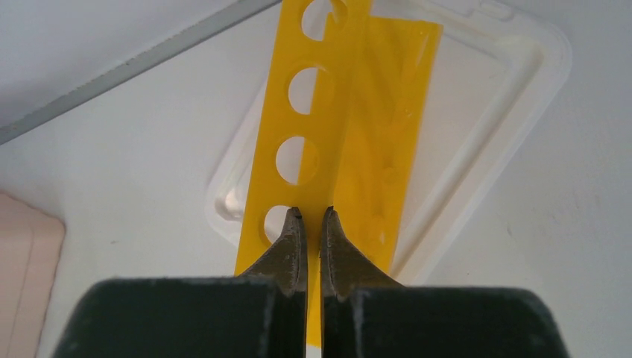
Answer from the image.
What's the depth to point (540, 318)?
1.2 inches.
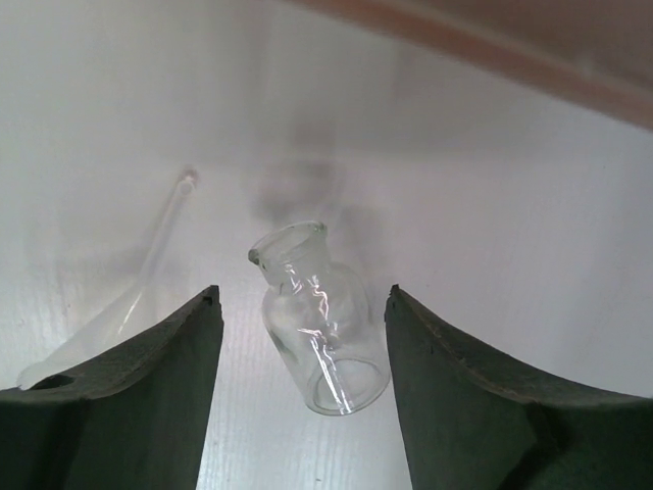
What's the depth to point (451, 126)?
7.8 inches.
